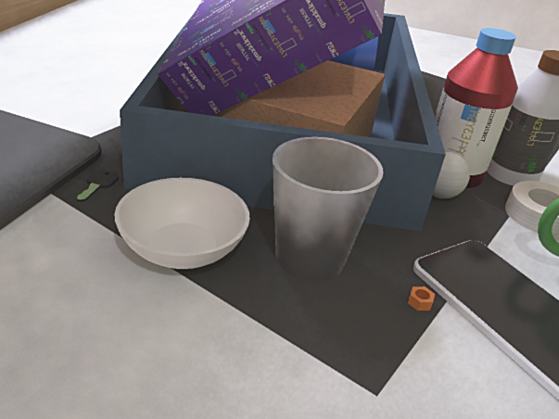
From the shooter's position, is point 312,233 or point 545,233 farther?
point 545,233

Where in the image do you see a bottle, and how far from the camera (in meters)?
(477, 102), 0.509 meters

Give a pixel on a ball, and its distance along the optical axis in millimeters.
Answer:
(451, 176), 510 millimeters

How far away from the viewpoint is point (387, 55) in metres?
0.78

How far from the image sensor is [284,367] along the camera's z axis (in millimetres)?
352

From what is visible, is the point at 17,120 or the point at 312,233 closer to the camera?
the point at 312,233

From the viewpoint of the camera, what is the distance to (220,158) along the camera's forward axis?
46.9 centimetres

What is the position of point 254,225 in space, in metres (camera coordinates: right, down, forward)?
(-0.021, 0.014, 0.471)

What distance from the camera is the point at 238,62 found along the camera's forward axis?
0.48 meters

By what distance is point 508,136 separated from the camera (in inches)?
21.97

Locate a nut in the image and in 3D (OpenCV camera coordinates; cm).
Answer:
(423, 295), at (10.5, 6.3, 41.8)

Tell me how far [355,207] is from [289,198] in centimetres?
4.4

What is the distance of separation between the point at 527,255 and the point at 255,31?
0.29 metres

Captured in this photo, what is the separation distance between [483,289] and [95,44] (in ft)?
1.99

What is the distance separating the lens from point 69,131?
0.55m

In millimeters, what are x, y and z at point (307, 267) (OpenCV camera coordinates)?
(20, 42, 413)

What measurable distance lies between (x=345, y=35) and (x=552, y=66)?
204mm

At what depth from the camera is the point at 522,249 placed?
485 millimetres

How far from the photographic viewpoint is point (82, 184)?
49.3cm

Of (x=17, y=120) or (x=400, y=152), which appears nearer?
(x=400, y=152)
